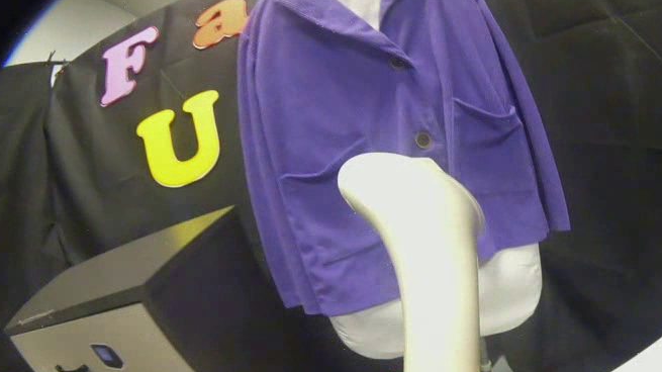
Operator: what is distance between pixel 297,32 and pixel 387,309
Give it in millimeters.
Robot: 458 millimeters
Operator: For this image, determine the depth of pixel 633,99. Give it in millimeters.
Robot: 489 millimeters
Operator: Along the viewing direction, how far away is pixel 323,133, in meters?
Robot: 0.420 meters
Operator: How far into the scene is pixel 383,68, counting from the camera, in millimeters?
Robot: 404 millimeters
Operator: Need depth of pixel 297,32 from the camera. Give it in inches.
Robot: 16.6 inches
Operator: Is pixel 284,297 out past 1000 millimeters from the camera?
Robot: No
